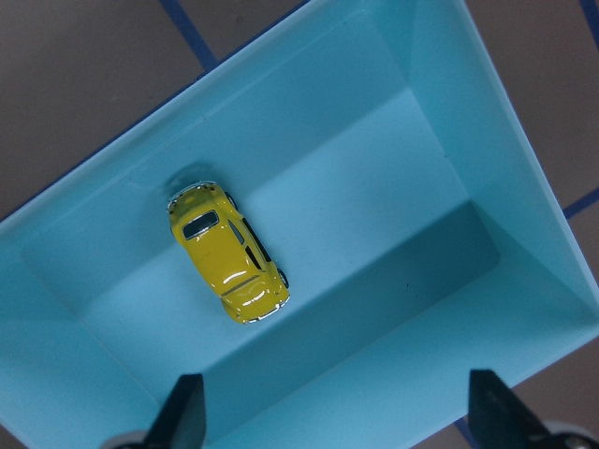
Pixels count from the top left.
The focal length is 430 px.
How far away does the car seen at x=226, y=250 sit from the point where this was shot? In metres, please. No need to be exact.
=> 0.27 m
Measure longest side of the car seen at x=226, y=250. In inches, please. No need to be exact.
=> 4 in
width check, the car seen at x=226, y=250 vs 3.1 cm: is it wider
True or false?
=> True
